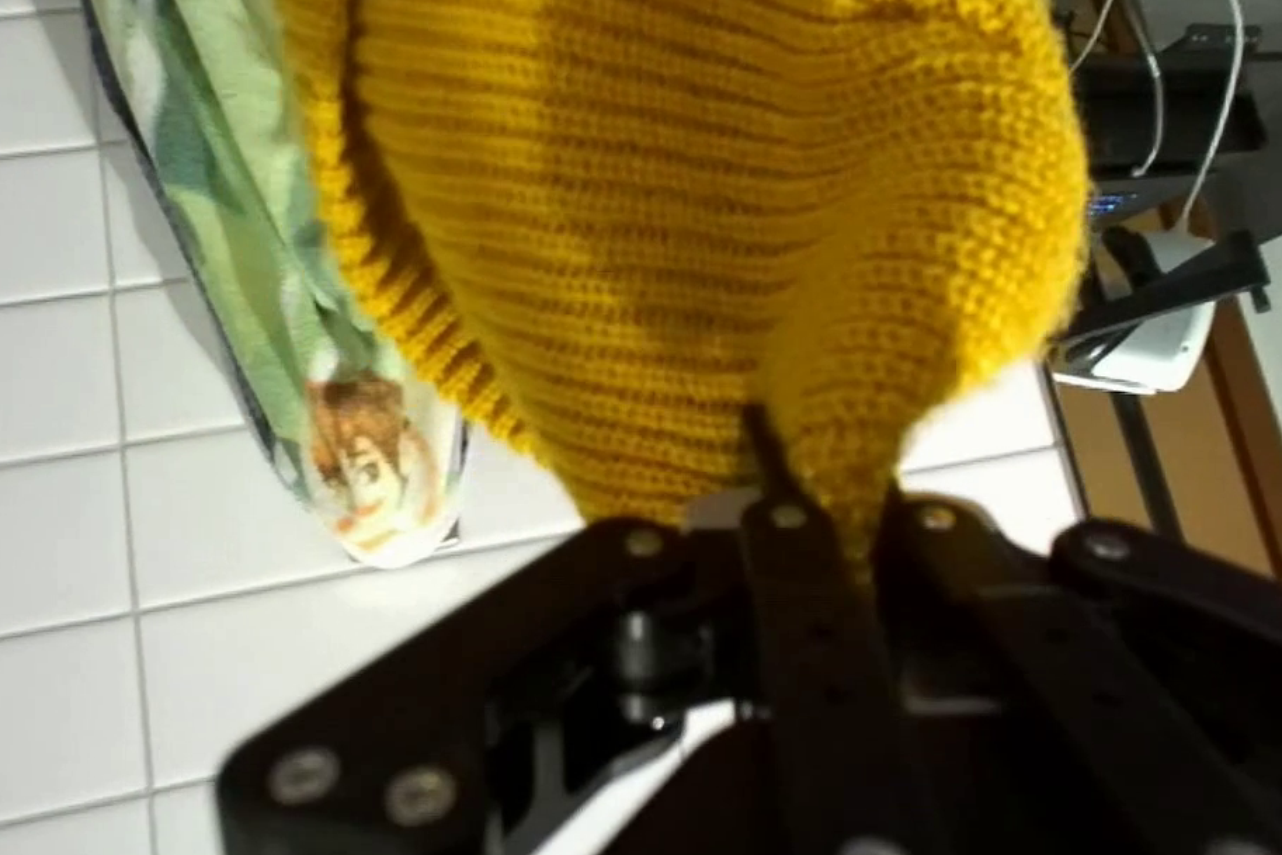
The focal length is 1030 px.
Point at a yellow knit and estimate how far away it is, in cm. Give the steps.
Pixel: (684, 101)
Edges: (320, 200), (1084, 200)
Apparent size = 1084 − 320 = 764 px
Real size ≈ 12.3 cm
Distance = focal length × real size / apparent size = 1030 × 12.3 / 764 = 16.6 cm
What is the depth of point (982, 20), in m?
0.148
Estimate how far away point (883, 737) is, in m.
0.082
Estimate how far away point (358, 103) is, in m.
0.176
